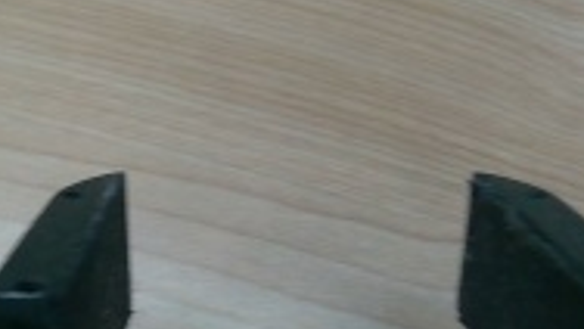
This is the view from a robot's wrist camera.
If I'm looking through this camera, how far away is the spot at (x=135, y=79)?
Options: 4.3 centimeters | 8.2 centimeters | 15.4 centimeters
15.4 centimeters
Say how far the spot at (x=135, y=79) is from the spot at (x=535, y=252).
Options: 2.0 centimeters | 3.4 centimeters | 10.2 centimeters | 5.9 centimeters
10.2 centimeters
Less than 4 centimeters from the camera: is that where the spot at (x=73, y=277) is?
Options: Yes | No
No
camera distance: the spot at (x=150, y=156) less than the spot at (x=535, y=252)?
Options: No | Yes
No
Calculate the distance from the spot at (x=73, y=277) to the spot at (x=330, y=159).
Options: 8.4 centimeters | 12.3 centimeters
8.4 centimeters
Camera-to-spot at (x=442, y=184) range?
Options: 14.4 centimeters | 26.1 centimeters | 86.5 centimeters | 47.5 centimeters
14.4 centimeters
Estimate depth: the spot at (x=330, y=159).
Options: 14.6 centimeters | 7.6 centimeters | 4.0 centimeters
14.6 centimeters
